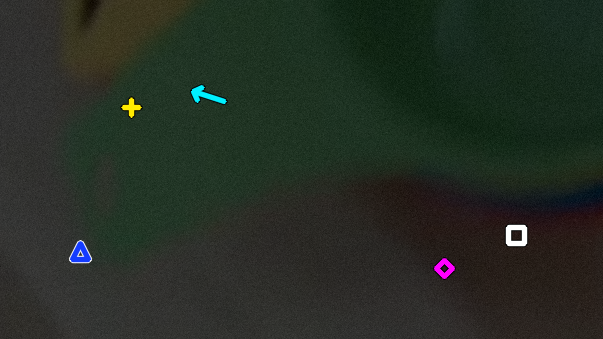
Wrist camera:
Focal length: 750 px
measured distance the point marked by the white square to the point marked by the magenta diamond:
0.018 meters
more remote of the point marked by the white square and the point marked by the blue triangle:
the point marked by the blue triangle
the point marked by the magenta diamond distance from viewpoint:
0.169 meters
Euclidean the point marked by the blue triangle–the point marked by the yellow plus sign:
0.084 meters
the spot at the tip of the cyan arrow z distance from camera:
0.135 meters
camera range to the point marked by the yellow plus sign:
0.145 meters
